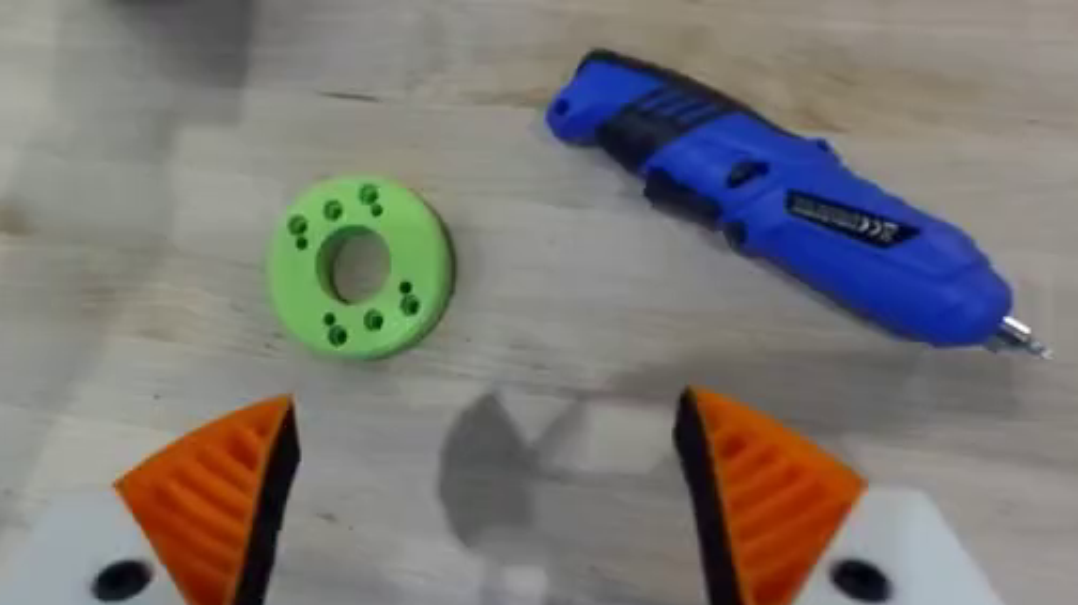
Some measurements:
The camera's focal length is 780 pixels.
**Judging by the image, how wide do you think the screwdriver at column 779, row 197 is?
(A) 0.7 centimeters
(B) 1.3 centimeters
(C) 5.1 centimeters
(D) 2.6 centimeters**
C

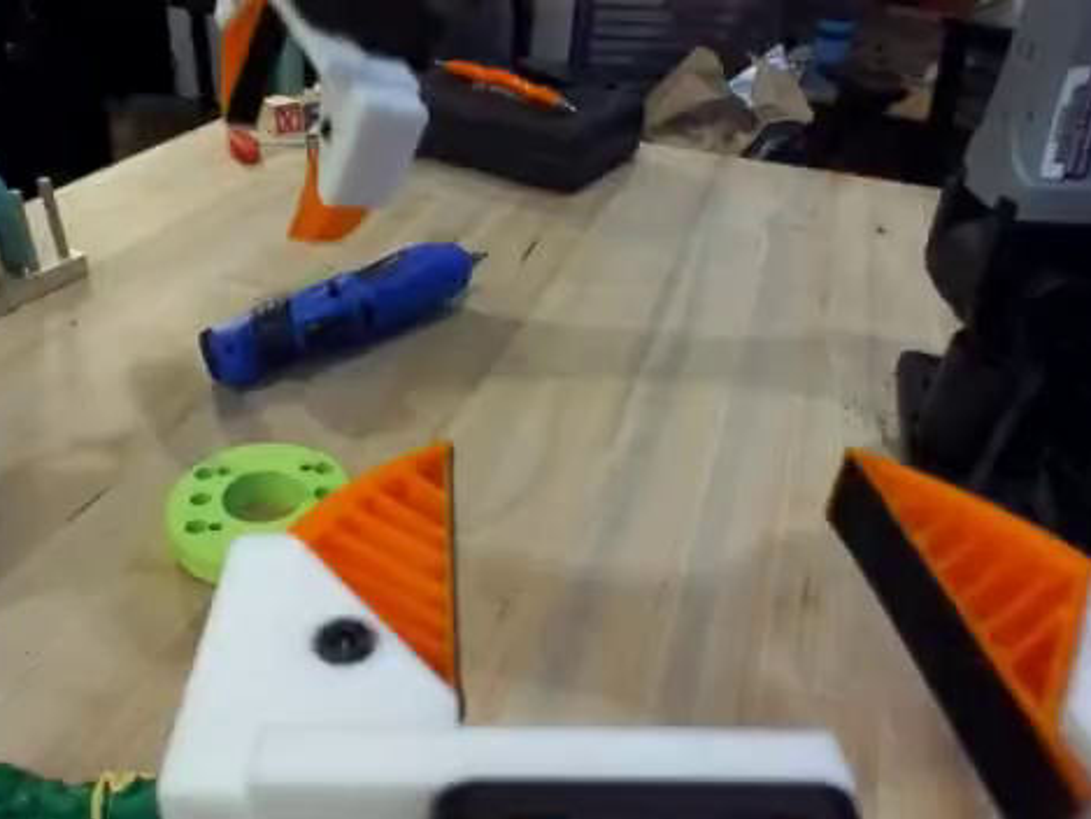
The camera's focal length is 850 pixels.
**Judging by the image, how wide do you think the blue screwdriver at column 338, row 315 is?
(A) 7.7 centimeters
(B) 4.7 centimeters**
B

